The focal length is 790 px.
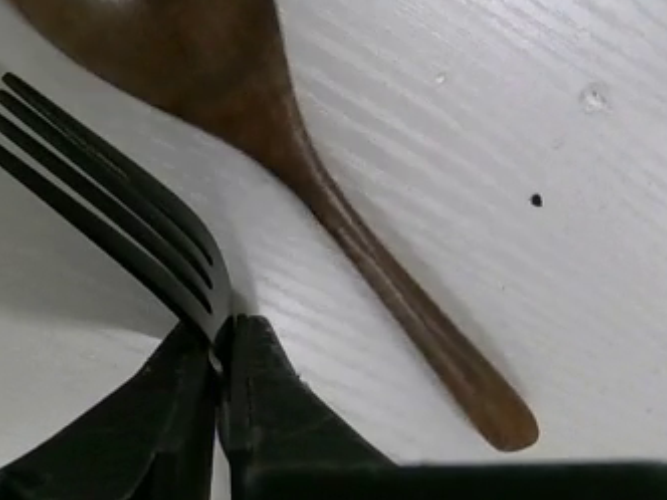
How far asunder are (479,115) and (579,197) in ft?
0.099

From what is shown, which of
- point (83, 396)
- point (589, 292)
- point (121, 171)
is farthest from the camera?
point (589, 292)

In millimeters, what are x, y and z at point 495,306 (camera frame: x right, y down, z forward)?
(33, 11, 164)

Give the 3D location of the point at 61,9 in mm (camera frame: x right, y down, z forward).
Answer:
(-37, -33, 103)

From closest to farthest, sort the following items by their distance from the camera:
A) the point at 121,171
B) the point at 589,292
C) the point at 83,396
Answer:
1. the point at 121,171
2. the point at 83,396
3. the point at 589,292

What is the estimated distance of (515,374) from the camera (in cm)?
17.6

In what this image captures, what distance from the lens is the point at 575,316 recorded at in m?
0.172

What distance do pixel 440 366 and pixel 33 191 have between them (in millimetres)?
88

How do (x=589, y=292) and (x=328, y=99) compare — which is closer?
(x=328, y=99)

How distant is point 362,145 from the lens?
13.7 cm

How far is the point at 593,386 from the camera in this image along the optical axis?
186 millimetres

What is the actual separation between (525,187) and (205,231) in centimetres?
6.0

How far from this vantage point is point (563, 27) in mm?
136

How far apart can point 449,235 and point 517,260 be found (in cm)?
1.7

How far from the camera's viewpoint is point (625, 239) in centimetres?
16.5

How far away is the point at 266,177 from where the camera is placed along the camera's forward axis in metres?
0.135

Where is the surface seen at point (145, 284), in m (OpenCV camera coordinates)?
(-0.032, 0.006, 0.132)

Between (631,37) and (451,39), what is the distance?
0.034 meters

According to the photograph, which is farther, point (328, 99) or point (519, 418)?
point (519, 418)

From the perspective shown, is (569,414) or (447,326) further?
(569,414)

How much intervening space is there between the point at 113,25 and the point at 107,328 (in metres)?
0.059

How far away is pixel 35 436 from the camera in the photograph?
14.9cm

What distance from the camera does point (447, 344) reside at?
6.32 inches
